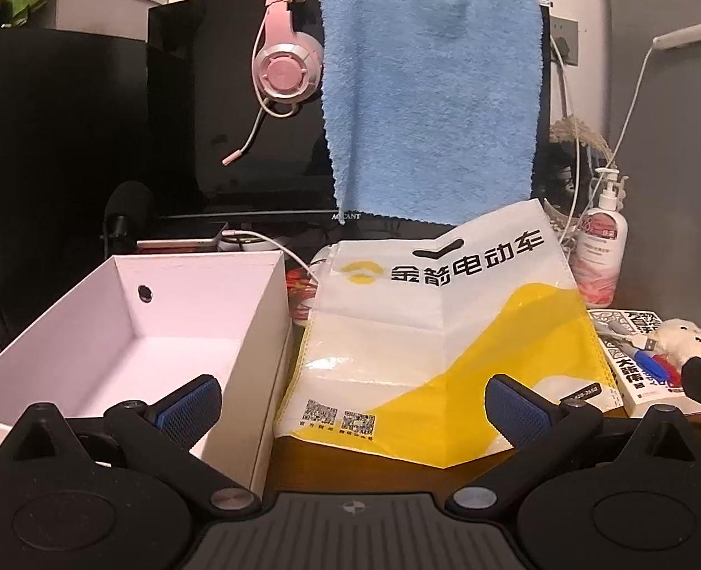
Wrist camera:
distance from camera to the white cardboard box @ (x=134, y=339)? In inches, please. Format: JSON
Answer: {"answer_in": 17.9}
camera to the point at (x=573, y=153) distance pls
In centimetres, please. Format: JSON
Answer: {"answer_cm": 54.3}
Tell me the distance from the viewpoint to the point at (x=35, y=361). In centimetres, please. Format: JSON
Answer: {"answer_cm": 27.3}
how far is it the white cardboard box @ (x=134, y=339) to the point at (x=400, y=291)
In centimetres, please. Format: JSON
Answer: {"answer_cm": 32.7}
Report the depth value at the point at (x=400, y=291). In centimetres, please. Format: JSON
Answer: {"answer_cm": 46.9}
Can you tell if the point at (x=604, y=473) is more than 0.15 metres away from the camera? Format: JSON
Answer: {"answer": false}
